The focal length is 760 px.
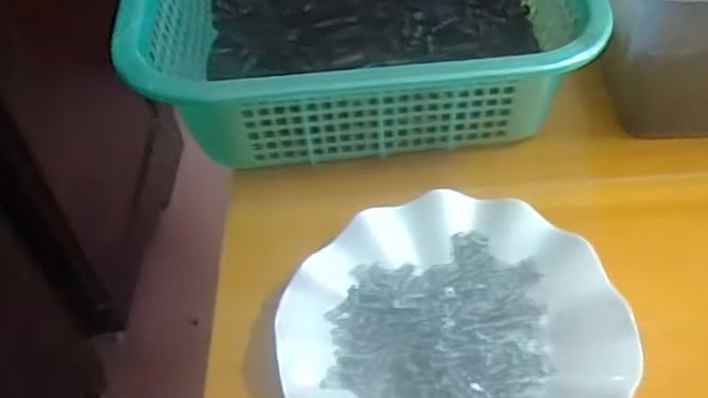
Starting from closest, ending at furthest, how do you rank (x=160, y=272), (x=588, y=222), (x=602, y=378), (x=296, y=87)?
(x=602, y=378) → (x=296, y=87) → (x=588, y=222) → (x=160, y=272)

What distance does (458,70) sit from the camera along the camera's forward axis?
0.454 m

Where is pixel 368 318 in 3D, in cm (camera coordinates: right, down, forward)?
(1.0, 6.6, 43.2)

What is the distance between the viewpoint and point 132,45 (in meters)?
0.460

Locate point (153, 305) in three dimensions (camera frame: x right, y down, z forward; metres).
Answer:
(-0.259, 0.138, 1.060)

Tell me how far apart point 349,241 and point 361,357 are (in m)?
0.069

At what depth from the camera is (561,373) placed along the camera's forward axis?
0.403 m

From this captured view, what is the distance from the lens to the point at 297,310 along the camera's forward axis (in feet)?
1.407

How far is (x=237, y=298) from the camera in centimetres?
45.6

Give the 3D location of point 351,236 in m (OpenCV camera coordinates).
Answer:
(0.000, 0.021, 0.455)

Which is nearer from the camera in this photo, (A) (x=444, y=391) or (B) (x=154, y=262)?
(A) (x=444, y=391)

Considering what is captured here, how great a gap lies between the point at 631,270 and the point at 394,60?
8.56 inches

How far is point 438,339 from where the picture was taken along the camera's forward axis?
41.4 cm

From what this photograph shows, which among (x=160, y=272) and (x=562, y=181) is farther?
(x=160, y=272)

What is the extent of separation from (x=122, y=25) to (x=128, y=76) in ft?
0.147

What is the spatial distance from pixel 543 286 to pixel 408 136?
0.437ft

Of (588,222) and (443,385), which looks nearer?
(443,385)

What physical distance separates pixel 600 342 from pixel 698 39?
20.1 cm

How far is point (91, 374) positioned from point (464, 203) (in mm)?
663

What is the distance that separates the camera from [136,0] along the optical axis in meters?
0.486

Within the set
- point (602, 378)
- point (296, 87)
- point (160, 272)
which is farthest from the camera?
point (160, 272)

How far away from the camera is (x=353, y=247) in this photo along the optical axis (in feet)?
1.485

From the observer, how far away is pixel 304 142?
490 mm
